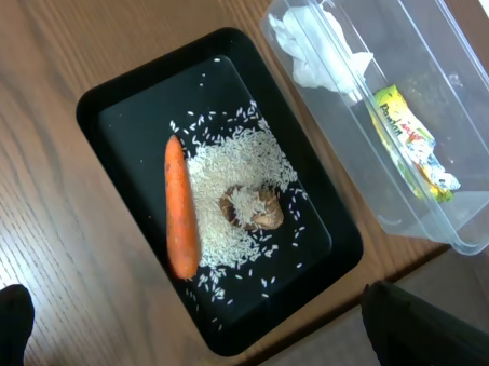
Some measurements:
- By how much should the gripper move forward to bring its tips level with the tub at (466, 215)? Round it.
- approximately 23 centimetres
- Give the two-axis move, ignoring depth, that centers the gripper on the tissue at (315, 48). Round it.
- right 11 centimetres; up 4 centimetres
- Should the TCP slide left or right to align with the black tray at (121, 123)?
- left
- Are the gripper fingertips closer than 40 centimetres to the carrot at (180, 204)?
- yes
